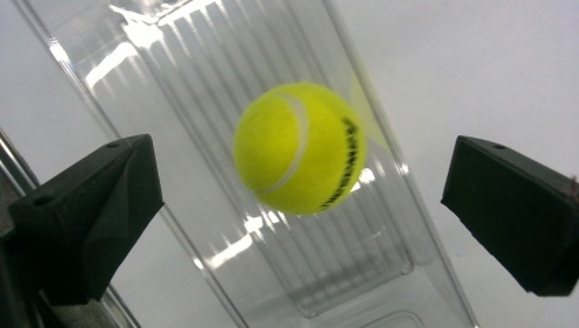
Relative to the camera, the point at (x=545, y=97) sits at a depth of 7.4 inches.
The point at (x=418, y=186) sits 7.9 inches from the camera.
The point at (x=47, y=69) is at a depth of 6.9 inches.
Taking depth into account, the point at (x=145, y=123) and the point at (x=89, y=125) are 1.4 inches apart.
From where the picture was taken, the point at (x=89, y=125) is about 7.2 inches away.
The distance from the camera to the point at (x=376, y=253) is 8.2 inches.
